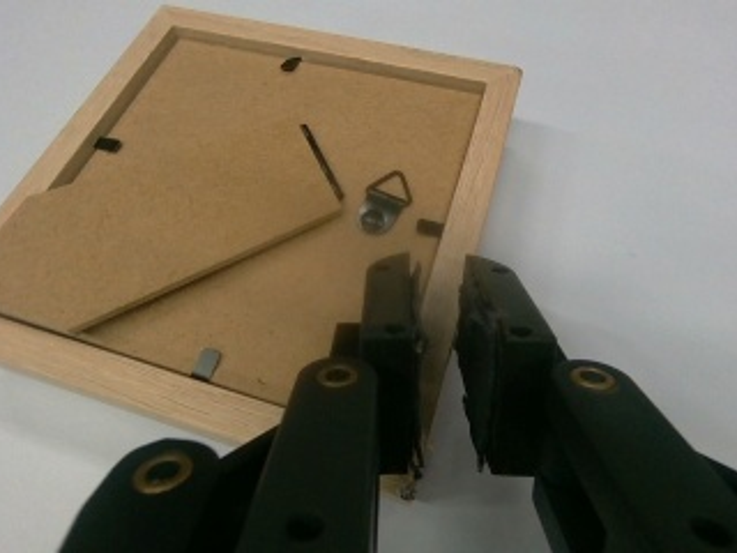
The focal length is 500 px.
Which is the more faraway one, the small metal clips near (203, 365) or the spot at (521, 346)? the small metal clips near (203, 365)
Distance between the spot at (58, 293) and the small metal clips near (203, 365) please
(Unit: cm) 3.9 cm
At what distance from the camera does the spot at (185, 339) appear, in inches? 4.3 in
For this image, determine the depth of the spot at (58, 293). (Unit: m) 0.113 m
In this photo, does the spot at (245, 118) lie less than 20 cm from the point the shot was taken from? yes
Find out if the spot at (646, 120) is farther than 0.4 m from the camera no
